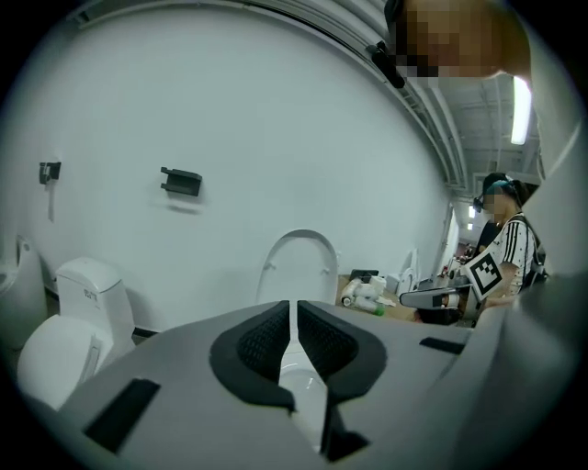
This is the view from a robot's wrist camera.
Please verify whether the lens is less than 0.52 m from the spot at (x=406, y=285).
No.

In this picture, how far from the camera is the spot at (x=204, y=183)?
Approx. 0.567 m.

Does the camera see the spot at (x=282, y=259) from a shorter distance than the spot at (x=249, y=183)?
Yes.

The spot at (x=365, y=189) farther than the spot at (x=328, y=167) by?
Approx. 0.150 m.

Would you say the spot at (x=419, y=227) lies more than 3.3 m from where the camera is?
No.

